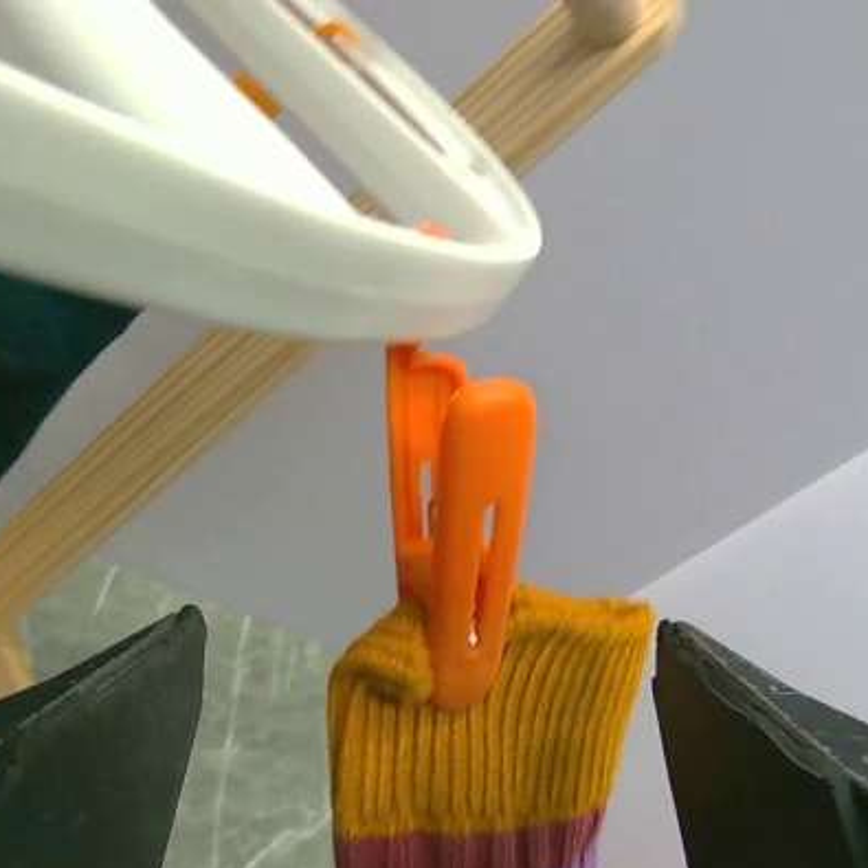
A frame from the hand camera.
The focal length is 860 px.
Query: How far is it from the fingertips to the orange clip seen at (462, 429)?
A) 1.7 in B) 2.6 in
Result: A)
